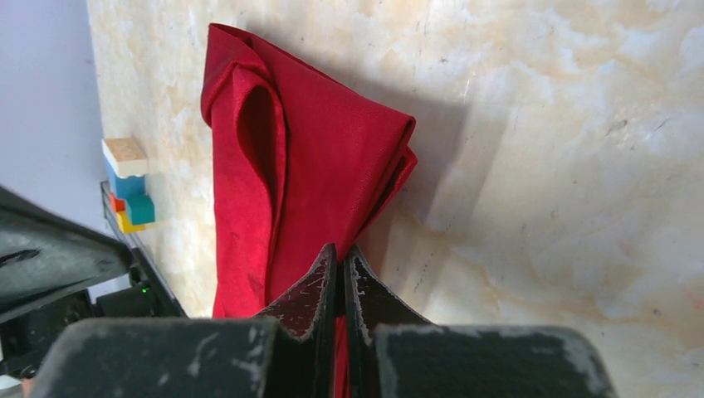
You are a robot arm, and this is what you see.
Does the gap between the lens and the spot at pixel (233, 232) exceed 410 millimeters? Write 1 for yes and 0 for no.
0

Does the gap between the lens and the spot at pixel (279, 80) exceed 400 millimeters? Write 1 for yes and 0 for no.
0

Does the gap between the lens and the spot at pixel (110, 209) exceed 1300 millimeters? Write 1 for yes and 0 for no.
0

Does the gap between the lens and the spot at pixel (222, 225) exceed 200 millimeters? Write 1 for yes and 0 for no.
1

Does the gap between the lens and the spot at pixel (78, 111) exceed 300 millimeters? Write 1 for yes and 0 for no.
1

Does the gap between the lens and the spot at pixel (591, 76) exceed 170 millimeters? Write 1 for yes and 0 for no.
0

